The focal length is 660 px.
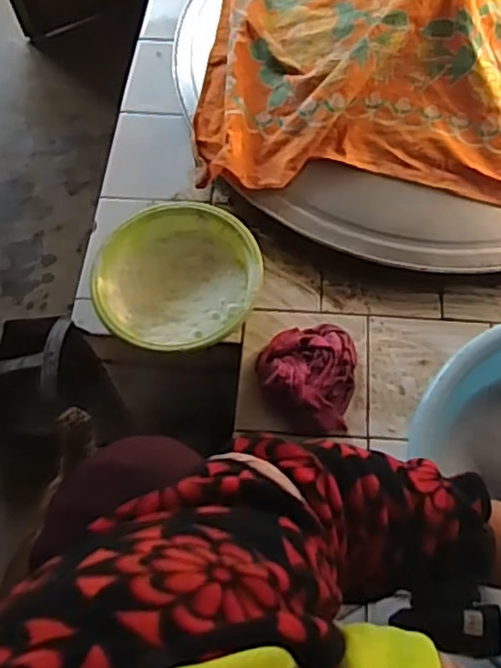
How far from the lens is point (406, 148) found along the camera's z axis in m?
0.818

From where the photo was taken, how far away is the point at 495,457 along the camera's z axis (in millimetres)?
684

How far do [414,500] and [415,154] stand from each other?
0.529 metres

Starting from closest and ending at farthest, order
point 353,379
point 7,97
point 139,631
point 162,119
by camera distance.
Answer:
point 139,631
point 353,379
point 162,119
point 7,97

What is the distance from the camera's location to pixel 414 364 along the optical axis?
79.4 centimetres

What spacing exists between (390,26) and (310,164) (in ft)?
0.686

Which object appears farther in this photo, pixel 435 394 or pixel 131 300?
pixel 131 300

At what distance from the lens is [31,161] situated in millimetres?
1764

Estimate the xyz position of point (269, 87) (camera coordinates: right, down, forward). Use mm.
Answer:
(25, -340, 877)

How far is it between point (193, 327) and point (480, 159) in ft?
1.381

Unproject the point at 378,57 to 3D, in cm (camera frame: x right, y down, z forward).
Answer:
(16.9, -36.6, 82.8)

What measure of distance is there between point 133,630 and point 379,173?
0.699 metres

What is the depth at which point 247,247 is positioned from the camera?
787mm

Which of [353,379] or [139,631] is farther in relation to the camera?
[353,379]

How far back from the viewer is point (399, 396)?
0.774m

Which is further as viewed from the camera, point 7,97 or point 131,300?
point 7,97

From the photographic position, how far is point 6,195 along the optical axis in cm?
172.3

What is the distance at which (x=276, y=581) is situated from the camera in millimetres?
264

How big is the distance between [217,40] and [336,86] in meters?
0.235

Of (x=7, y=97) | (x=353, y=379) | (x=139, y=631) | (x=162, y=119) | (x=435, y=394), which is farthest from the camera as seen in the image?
(x=7, y=97)

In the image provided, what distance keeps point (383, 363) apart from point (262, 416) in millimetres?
159

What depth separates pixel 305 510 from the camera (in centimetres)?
34.3

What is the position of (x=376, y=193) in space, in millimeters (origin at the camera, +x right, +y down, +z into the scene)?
(160, -179, 809)
